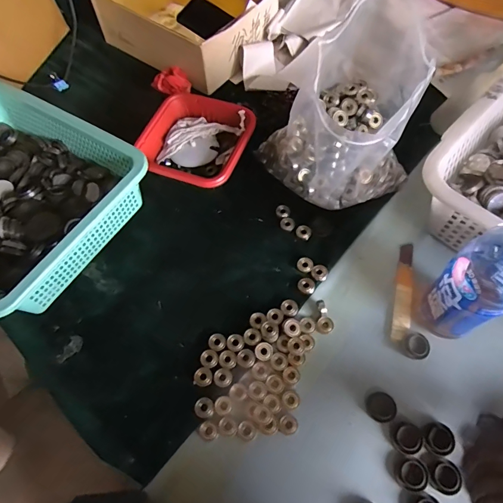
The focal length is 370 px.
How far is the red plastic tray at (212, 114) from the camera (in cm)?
57.9
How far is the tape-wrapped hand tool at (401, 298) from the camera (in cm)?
48.6
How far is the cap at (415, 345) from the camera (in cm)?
44.8
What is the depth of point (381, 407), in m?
0.418
